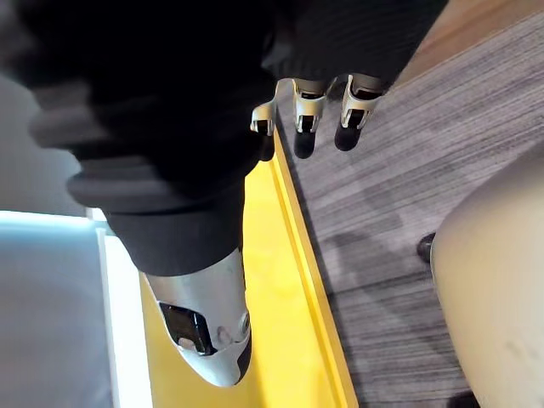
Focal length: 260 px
Question: how far away is the surface at (313, 196) from the camera in this shot
Answer: I'd estimate 67.2 centimeters.

Question: Camera-to-floor located at (399, 170) range?
Answer: I'd say 57.6 centimeters.

Question: Using depth, how far is the surface at (464, 104) from the floor located at (399, 170)?
Answer: I'd say 17.4 centimeters.

Question: I want to know how far the surface at (298, 339) is from the surface at (313, 196).
Answer: Around 35.6 centimeters, point to point.

